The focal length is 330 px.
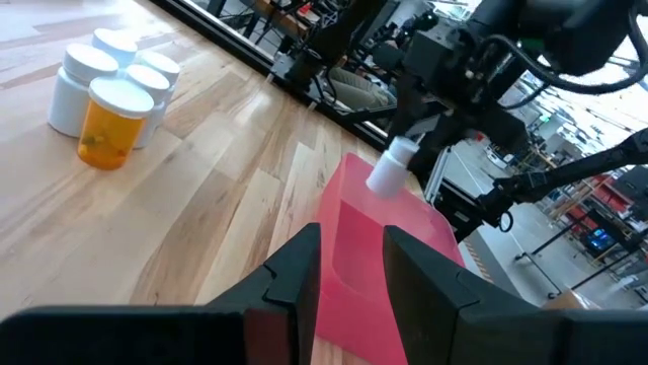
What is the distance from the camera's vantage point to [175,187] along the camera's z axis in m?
0.320

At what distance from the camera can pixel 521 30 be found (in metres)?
0.300

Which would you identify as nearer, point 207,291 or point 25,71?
point 207,291

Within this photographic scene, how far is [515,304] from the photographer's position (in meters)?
0.060

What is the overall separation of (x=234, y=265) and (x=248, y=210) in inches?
3.08

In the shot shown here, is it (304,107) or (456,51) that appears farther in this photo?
(304,107)

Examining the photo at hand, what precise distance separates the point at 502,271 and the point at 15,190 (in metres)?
3.101

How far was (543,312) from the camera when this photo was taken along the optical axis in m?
0.041

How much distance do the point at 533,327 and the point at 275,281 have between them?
0.149ft

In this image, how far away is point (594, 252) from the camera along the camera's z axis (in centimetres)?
328.7

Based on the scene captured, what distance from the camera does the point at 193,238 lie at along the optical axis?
28.7cm

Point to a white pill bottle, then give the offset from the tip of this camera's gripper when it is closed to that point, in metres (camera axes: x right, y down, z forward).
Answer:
(388, 173), offset (0.065, -0.033, 0.287)

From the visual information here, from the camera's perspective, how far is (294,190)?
440 mm

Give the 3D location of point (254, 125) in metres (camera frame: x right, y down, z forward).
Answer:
(-0.113, -0.095, 0.517)

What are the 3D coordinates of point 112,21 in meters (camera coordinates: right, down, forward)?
(-0.325, -0.249, 0.493)

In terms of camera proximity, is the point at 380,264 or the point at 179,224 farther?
the point at 380,264

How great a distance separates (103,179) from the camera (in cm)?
27.6

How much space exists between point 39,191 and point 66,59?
105 millimetres
